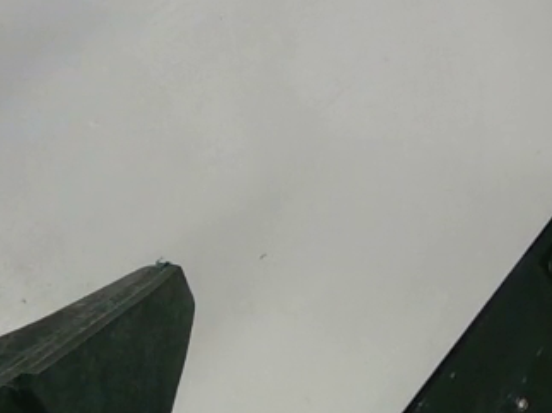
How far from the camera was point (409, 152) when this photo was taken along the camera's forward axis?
45.8 centimetres

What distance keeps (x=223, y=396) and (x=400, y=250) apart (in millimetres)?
142

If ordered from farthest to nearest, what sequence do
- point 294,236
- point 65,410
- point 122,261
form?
point 294,236 > point 122,261 > point 65,410

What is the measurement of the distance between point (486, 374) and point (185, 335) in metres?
0.395

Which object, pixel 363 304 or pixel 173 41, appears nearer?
pixel 173 41

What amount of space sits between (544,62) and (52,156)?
364mm

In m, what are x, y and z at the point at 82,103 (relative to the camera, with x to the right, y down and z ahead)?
(-0.084, -0.046, 0.349)

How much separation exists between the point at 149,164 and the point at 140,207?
2.1 centimetres

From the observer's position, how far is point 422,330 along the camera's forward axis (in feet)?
1.540

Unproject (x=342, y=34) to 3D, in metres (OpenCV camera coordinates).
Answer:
(0.039, -0.099, 0.428)

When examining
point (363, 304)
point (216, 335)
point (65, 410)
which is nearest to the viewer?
point (65, 410)

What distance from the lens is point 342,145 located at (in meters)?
0.429

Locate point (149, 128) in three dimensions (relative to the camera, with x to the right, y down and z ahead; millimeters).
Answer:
(-58, -37, 366)

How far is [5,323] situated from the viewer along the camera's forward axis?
1.093 feet

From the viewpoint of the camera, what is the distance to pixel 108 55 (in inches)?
13.93

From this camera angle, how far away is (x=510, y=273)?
1.698ft

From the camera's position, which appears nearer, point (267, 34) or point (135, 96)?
point (135, 96)

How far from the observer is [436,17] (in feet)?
1.545

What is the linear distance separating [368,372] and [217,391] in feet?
0.331

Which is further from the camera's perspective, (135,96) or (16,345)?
(135,96)

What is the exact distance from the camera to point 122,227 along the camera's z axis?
0.360 metres

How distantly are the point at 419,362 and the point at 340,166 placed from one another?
5.49 inches

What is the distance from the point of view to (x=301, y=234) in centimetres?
41.5
